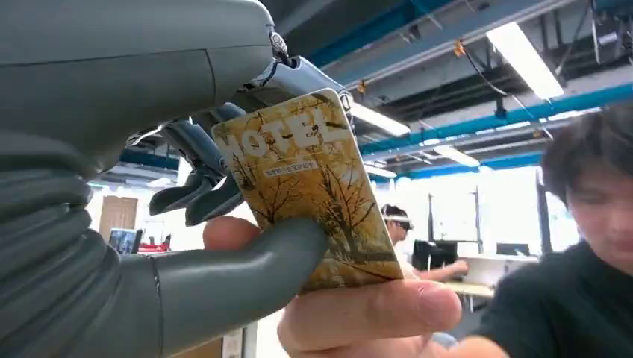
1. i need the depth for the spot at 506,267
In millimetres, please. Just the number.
2330
